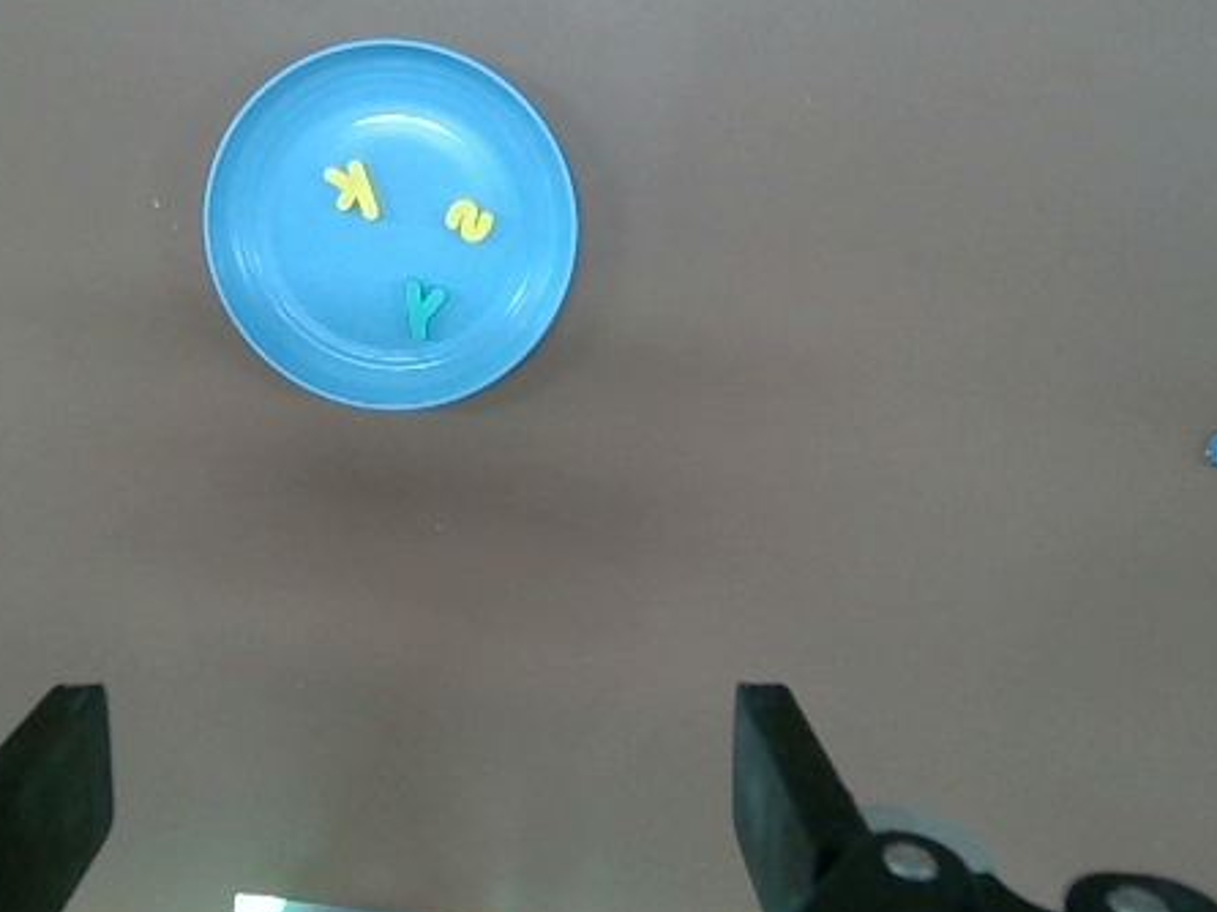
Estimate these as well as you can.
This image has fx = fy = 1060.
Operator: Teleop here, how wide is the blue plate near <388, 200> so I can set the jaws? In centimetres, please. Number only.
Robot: 19.8
